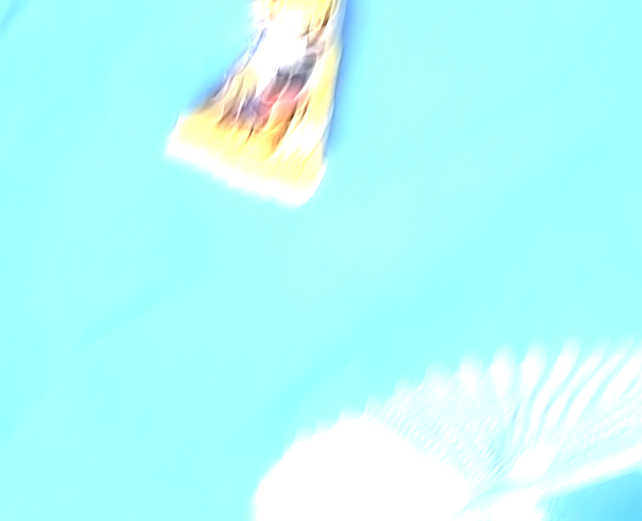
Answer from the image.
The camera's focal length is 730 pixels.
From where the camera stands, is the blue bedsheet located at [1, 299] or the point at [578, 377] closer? the blue bedsheet located at [1, 299]
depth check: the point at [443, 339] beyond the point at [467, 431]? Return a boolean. false
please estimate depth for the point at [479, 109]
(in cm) about 20.4 cm
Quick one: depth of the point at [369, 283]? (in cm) about 25.6 cm
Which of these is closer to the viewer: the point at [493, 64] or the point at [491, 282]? the point at [493, 64]
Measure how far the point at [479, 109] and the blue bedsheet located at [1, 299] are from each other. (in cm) about 16.9 cm
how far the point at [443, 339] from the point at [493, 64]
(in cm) about 12.9 cm
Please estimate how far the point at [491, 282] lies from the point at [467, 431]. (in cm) about 11.3 cm
